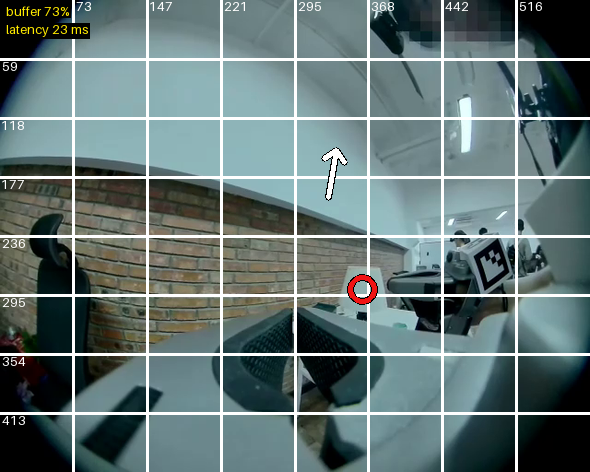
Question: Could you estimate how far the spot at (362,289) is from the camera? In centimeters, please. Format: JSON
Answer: {"result_cm": 51.2}

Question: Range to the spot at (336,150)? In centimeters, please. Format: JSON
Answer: {"result_cm": 112.1}

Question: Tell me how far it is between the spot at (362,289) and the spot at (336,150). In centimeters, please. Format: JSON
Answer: {"result_cm": 117.8}

